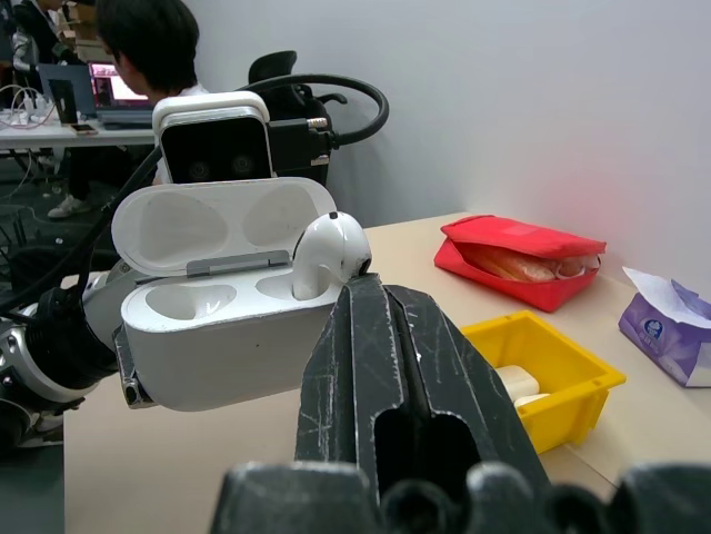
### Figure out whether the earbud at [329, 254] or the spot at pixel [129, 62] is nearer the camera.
Depth-wise, of the spot at pixel [129, 62] and the earbud at [329, 254], the nearer is the earbud at [329, 254].

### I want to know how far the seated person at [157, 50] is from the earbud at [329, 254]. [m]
The seated person at [157, 50] and the earbud at [329, 254] are 1.027 m apart.

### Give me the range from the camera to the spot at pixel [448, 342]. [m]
The spot at pixel [448, 342] lies at roughly 0.069 m from the camera.

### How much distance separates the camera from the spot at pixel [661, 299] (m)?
The spot at pixel [661, 299] is at a depth of 0.514 m.

